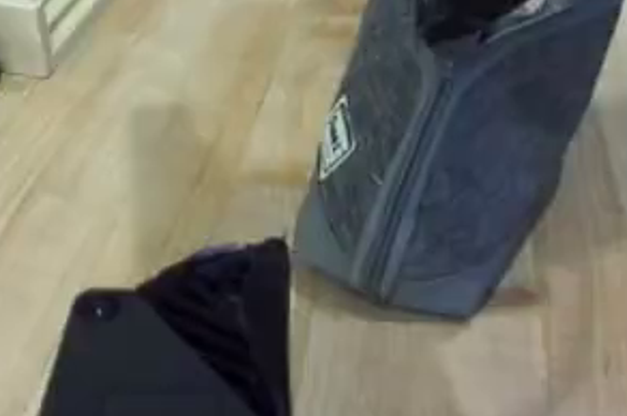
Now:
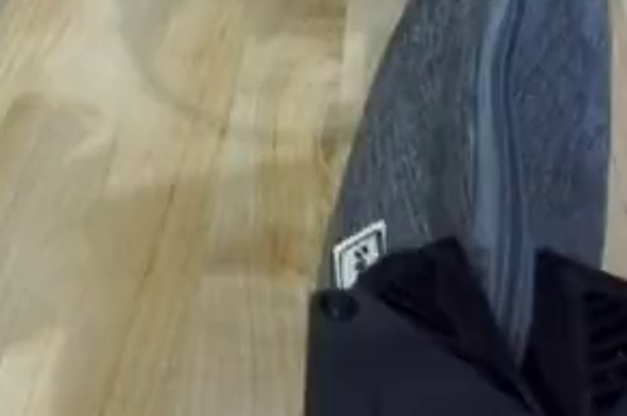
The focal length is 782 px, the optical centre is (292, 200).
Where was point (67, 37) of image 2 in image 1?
[146, 39]
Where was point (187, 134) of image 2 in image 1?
[233, 102]
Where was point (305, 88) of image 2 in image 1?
[326, 81]
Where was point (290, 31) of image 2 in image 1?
[317, 45]
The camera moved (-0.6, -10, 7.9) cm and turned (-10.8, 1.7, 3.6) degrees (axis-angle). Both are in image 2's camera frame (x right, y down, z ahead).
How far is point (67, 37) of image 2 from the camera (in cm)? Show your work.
Same point in image 1: (146, 39)
Lens distortion: small
Corrected for the turn = (146, 39) rotated by (10.8, -1.7, -3.6) degrees = (97, -113)
Shift in y = -113 - 37 = -150 px
Pixels from centre = -113 - 200 = -313 px
Depth = (focal length × move down - pixels from centre × move ahead) / shift = (782 × (-10) - (-313) × 7.9) / (-150) = (-7820 - (-2472.7)) / (-150) = -5347.3 / (-150) = 35.6 cm
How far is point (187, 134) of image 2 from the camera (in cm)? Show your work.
Same point in image 1: (233, 102)
Lens distortion: small
Corrected for the turn = (233, 102) rotated by (10.8, -1.7, -3.6) degrees = (195, -49)
Shift in y = -49 - 134 = -183 px
Pixels from centre = -49 - 200 = -249 px
Depth = (focal length × move down - pixels from centre × move ahead) / shift = (782 × (-10) - (-249) × 7.9) / (-183) = (-7820 - (-1967.1)) / (-183) = -5852.9 / (-183) = 32.0 cm
